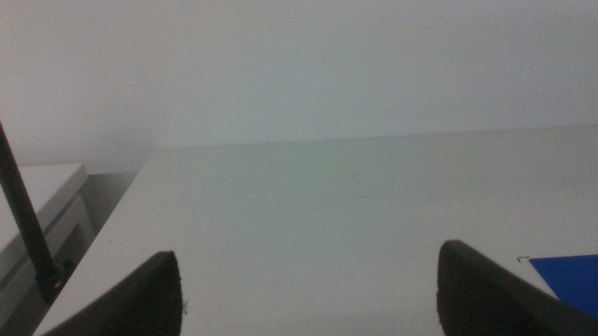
Question: Estimate the distance from the camera to the surface at 395,204.
A. 1467 millimeters B. 483 millimeters C. 842 millimeters D. 277 millimeters
Answer: B.

Question: Of the two, the surface at 380,167 and the surface at 158,284, which is closest to the camera?
A. the surface at 158,284 B. the surface at 380,167
Answer: A.

Question: How do the surface at 49,15 and the surface at 86,287 compare, which is closer to the camera?
A. the surface at 86,287 B. the surface at 49,15
Answer: A.

Question: Report the point-to-point distance between the surface at 94,205 and the surface at 158,284.
A. 661 millimeters B. 279 millimeters C. 429 millimeters
Answer: A.

Question: Check: the surface at 235,115 nearer than 970 millimeters to camera?
A. Yes B. No
Answer: A.

Question: Where along the depth axis is the surface at 94,205, counting from the camera?
A. 691 millimeters B. 992 millimeters C. 1423 millimeters
Answer: A.

